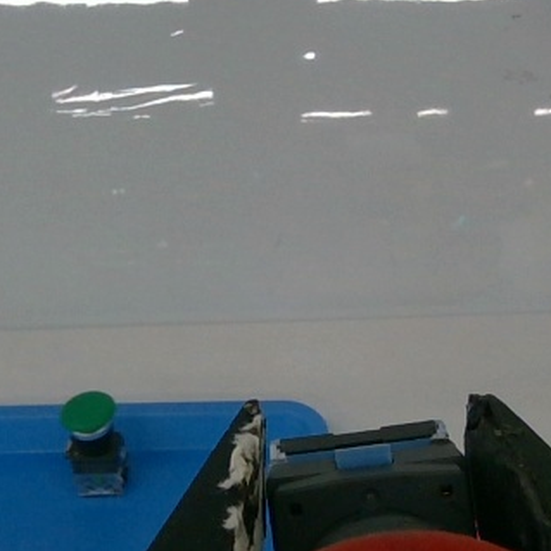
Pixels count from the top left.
What would you say the width of the green button located at [88, 413] is (centimetres)? Leave out the unit.
3.6
Find the depth of the green button located at [88, 413]. In centimetres, please. Leave out the unit.
48.4
